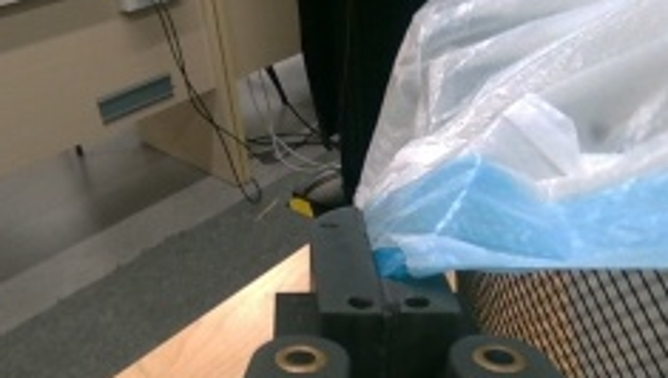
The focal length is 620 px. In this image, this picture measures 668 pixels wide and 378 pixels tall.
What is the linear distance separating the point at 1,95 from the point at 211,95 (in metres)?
0.579

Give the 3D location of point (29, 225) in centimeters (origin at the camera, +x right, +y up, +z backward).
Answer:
(-89.0, -10.7, -174.7)

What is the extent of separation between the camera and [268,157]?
2.009 metres

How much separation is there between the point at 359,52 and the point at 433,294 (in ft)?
4.948

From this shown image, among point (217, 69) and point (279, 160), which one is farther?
point (279, 160)

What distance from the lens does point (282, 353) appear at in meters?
0.071

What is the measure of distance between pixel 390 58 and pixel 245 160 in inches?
20.73

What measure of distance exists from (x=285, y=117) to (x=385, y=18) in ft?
2.656

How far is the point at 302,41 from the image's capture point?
1565 mm

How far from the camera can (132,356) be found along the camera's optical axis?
1.258m

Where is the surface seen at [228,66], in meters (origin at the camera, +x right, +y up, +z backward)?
(-0.292, 0.335, -1.706)

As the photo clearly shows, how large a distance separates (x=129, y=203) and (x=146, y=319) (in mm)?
559

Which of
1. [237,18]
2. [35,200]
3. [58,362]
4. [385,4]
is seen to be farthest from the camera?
[35,200]

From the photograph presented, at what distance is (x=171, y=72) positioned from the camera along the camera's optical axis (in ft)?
5.213

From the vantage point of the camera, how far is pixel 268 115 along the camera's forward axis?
229.8 cm

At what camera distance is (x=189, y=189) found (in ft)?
6.144

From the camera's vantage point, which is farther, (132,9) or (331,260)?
(132,9)

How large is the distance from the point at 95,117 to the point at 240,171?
47.6cm

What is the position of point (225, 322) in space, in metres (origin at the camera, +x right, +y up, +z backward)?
(-0.084, -0.103, -0.469)

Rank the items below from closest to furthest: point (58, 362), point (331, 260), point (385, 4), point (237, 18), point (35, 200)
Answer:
point (331, 260)
point (58, 362)
point (385, 4)
point (237, 18)
point (35, 200)

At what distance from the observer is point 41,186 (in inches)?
76.74

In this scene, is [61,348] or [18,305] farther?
[18,305]

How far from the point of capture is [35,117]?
1359 millimetres
